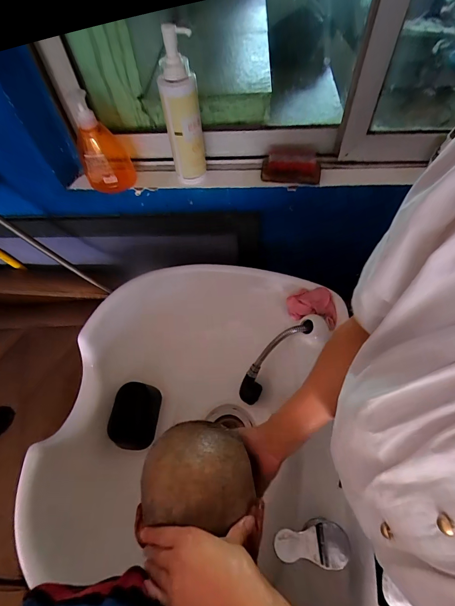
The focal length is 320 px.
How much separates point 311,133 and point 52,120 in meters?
0.49

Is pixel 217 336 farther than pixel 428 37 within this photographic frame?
No

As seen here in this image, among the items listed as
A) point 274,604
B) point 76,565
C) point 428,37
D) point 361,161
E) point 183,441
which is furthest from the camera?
point 428,37

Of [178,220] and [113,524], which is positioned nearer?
[113,524]

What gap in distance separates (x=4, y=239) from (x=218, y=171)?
1.849ft

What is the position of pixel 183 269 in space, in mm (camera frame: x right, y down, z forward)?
(-95, -72, 681)

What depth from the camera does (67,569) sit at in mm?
438

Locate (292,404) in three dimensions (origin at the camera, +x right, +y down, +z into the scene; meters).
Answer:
(0.090, 0.140, 0.436)

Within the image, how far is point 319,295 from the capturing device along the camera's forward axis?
2.084 feet

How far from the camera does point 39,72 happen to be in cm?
53.2

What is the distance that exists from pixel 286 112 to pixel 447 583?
3.870ft

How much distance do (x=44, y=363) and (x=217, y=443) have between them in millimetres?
493

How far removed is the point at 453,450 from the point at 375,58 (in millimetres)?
560

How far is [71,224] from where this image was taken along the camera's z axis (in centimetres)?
71.6

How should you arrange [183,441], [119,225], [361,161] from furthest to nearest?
[119,225], [361,161], [183,441]

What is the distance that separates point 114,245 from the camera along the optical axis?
754 mm

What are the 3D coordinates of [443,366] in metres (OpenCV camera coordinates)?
(0.135, 0.040, 0.197)

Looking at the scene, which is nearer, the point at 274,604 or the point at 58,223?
the point at 274,604

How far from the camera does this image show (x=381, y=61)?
487 millimetres

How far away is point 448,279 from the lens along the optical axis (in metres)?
0.20

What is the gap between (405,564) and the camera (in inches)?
9.34

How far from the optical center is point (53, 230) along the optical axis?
0.72 metres

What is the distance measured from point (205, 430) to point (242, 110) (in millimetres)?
583
